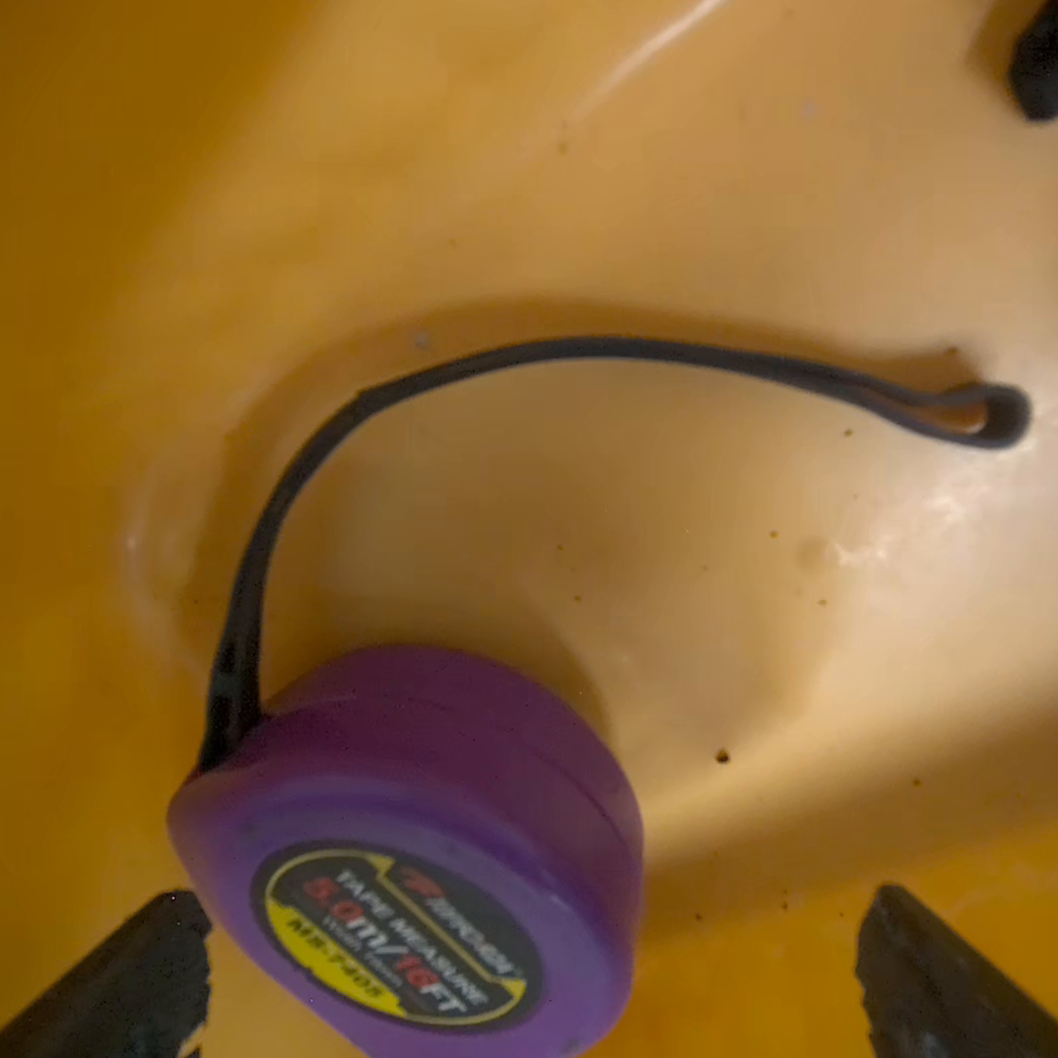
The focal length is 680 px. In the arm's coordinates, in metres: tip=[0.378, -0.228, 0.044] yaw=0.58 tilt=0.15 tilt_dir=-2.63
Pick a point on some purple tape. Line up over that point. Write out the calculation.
Purple tape: at (413, 884)
Where the gripper would land: (533, 922)
Error right in the picture ≈ -0.016 m
Error up in the picture ≈ 0.006 m
Picture right, in the arm's axes = (cos(yaw), sin(yaw)) = (cos(0.58), sin(0.58)) = (0.836, 0.548)
Picture up, in the arm's axes = (-sin(yaw), cos(yaw)) = (-0.548, 0.836)
Move = error right × picture right + error up × picture up = -0.016 × (0.836, 0.548) + 0.006 × (-0.548, 0.836) = (-0.017, -0.004) m
New position = tip + move = (0.378, -0.228) + (-0.017, -0.004) = (0.361, -0.232) m
Length of the move = √((-0.017)² + (-0.004)²) = 0.017 m
Lined up already (within 0.02 m)? 0.017 < 0.02, so yes
